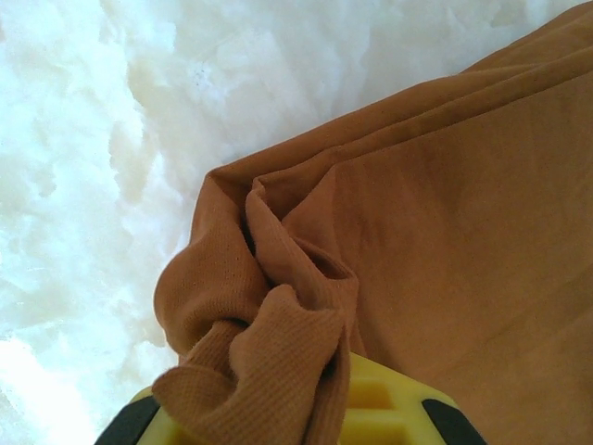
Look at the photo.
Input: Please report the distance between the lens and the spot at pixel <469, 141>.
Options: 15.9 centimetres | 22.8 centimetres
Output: 15.9 centimetres
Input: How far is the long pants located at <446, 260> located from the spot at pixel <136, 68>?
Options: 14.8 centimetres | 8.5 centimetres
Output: 14.8 centimetres
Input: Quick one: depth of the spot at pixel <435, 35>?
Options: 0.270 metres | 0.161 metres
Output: 0.161 metres
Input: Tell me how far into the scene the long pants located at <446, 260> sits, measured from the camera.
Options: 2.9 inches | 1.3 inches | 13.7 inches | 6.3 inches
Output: 6.3 inches
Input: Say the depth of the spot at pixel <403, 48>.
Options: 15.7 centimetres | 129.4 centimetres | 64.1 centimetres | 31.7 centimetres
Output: 15.7 centimetres
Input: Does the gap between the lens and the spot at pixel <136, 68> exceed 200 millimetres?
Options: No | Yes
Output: No
